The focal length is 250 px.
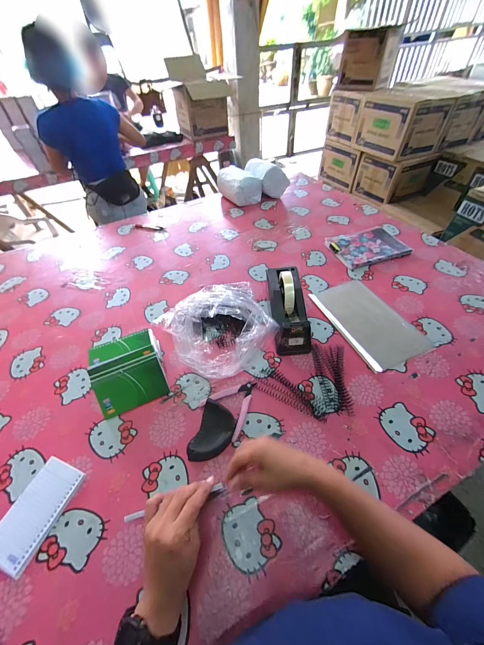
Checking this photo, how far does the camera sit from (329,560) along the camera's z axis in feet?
1.135

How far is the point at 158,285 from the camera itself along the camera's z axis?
74.2 centimetres

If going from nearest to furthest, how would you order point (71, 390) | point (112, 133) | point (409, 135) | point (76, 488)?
point (76, 488)
point (71, 390)
point (112, 133)
point (409, 135)

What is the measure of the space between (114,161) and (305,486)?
170.6 cm

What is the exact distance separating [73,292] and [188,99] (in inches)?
60.89

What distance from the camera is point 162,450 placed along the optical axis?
447mm

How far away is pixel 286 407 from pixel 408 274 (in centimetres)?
54.2

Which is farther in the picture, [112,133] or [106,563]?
[112,133]

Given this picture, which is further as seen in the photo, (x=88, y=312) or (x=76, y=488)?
(x=88, y=312)

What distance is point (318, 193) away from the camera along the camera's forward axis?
1.082m

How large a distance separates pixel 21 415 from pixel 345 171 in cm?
239.3

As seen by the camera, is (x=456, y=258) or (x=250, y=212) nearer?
(x=456, y=258)

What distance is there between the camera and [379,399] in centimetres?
48.2

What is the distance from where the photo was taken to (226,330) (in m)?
0.607

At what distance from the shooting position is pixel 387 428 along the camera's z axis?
45.0 cm

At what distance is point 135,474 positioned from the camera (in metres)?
0.423

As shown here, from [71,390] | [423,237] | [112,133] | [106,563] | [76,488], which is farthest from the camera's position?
[112,133]

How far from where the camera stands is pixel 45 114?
1142 mm

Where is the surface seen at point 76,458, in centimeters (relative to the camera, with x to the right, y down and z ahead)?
(-29.9, 24.5, 44.8)

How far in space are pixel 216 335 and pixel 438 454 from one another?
47.3cm

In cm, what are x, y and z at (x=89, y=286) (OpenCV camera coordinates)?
(-46.6, -11.1, 75.9)

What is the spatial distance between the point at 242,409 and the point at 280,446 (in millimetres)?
142

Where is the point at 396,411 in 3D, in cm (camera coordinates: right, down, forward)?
(28.8, 16.6, 46.3)
